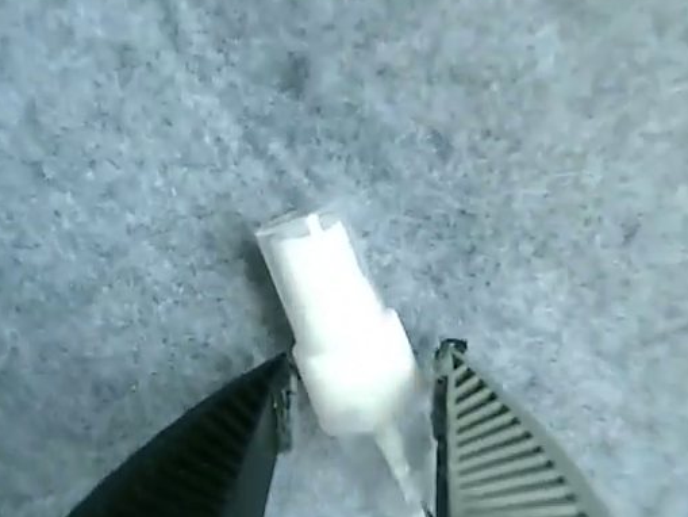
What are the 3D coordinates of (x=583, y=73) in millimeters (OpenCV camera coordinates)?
(44, -34, 118)

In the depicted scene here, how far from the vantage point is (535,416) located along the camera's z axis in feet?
0.457

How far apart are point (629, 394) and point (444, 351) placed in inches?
1.77

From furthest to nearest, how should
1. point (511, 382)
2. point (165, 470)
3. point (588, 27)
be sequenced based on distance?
1. point (511, 382)
2. point (588, 27)
3. point (165, 470)

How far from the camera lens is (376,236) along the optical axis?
0.413 feet

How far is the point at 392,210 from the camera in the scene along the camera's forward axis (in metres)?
0.124

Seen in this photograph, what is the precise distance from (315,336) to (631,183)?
69 mm

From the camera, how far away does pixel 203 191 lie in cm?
12.2

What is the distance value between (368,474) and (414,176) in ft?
0.231

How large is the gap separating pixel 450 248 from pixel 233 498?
65 millimetres

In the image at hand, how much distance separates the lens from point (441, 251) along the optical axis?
12.7 cm

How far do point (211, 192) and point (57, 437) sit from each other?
0.227ft

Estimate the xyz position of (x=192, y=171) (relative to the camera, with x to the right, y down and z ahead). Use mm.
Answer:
(-30, -17, 121)

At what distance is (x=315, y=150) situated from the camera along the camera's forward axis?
0.120 meters

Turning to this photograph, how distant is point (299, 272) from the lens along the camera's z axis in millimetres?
114

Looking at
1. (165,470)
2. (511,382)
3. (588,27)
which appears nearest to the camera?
(165,470)

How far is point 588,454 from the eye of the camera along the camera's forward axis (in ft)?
0.468

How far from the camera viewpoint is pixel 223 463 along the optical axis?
98mm

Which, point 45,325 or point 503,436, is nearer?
point 503,436

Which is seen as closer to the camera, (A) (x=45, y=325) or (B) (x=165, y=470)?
(B) (x=165, y=470)

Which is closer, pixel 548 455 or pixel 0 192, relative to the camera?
pixel 548 455

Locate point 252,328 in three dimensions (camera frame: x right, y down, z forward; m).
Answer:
(-0.020, 0.015, 0.131)
